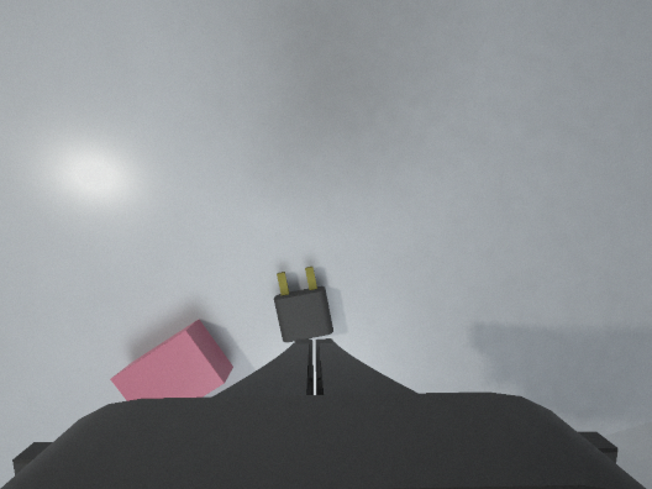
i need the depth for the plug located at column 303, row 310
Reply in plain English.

Around 242 mm.

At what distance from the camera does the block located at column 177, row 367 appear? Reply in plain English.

Depth: 231 mm.

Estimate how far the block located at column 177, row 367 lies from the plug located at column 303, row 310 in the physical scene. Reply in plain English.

That's roughly 102 mm.

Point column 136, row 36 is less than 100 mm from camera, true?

no

